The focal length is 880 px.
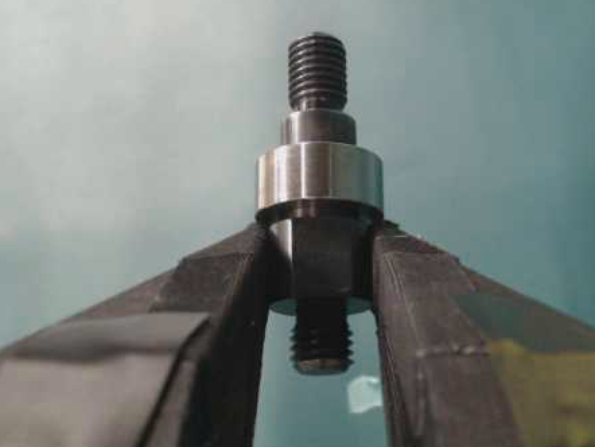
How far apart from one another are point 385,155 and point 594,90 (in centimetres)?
9.7

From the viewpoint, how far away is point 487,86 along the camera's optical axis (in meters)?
0.389

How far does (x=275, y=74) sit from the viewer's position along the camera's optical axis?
40.8cm

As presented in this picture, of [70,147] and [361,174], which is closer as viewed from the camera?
[361,174]

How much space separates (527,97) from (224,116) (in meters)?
0.135

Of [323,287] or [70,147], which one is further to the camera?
[70,147]

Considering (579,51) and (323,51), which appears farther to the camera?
(579,51)

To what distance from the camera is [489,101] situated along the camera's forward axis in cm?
38.3

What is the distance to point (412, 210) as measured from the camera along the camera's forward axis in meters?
0.355

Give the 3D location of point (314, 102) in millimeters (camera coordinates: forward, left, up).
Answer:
(169, -3, 23)

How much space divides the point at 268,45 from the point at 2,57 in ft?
0.436

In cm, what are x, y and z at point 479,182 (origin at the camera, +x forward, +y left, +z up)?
(35.9, -7.5, 1.7)

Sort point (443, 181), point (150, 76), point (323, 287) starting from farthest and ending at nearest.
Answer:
point (150, 76), point (443, 181), point (323, 287)

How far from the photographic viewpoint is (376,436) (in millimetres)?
304

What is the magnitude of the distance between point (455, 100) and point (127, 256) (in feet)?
0.516

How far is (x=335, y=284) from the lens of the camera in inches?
6.20

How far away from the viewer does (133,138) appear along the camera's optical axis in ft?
1.300

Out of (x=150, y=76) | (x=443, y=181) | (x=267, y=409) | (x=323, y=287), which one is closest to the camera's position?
(x=323, y=287)

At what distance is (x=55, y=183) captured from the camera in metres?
0.387

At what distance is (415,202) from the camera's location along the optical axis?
35.8 cm

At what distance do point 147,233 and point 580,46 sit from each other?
21.2cm

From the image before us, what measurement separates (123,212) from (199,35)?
0.350 feet

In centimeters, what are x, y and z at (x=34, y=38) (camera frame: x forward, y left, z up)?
(44.3, 13.1, 9.2)
